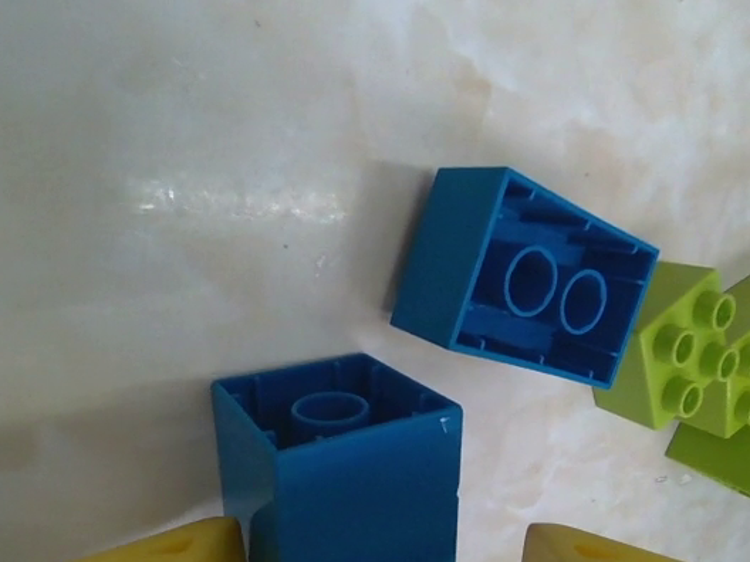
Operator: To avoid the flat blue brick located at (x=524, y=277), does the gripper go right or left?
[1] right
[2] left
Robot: 2
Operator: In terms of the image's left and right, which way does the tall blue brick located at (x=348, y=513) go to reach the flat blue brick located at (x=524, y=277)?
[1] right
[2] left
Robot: 1
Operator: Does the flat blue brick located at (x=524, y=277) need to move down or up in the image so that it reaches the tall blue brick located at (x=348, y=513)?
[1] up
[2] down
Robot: 2
